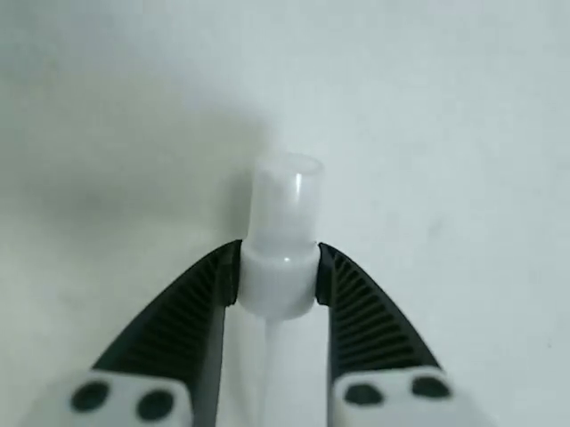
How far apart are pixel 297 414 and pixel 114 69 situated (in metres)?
0.149

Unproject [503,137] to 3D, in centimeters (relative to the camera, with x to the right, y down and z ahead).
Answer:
(7.0, -2.6, 13.5)

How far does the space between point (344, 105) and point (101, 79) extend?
7.5 centimetres

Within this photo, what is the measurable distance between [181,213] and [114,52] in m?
0.053

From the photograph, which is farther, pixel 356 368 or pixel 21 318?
pixel 21 318

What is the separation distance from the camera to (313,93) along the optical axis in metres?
0.127

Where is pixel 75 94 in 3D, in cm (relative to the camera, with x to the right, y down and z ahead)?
(-6.7, -3.7, 12.4)

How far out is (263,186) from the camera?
4.57 inches

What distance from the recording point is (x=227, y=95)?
12.6cm

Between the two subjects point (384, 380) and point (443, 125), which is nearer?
point (384, 380)

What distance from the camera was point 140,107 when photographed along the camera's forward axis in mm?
126

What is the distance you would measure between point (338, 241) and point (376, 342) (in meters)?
0.058

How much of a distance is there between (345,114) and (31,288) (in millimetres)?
128

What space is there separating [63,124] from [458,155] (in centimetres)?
12.9

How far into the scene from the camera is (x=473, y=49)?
0.408 feet

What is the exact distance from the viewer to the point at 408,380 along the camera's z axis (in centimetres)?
7.8

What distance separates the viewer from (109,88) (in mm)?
124

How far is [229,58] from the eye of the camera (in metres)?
0.122

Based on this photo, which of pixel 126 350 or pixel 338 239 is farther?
pixel 338 239

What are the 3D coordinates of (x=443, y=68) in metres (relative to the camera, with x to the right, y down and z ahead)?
(0.047, -0.046, 0.126)

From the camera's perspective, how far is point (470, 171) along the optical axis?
0.139m
